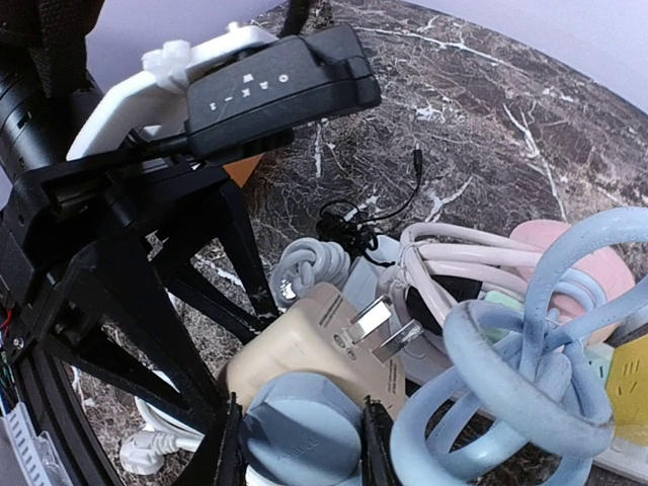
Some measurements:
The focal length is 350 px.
**checking depth order, pixel column 531, row 203 or pixel column 357, row 154 nearer the camera?**
pixel column 531, row 203

**Pixel column 125, row 423 vs pixel column 382, row 472: is the first one nearer the camera?**
no

**What's the camera depth reading for pixel column 76, row 194? (in meters)**
0.087

**Check: pixel column 557, row 120 nearer than 0.16 m to camera?**
no

**From the camera, how far is pixel column 348, row 449? (in meters)**
0.079

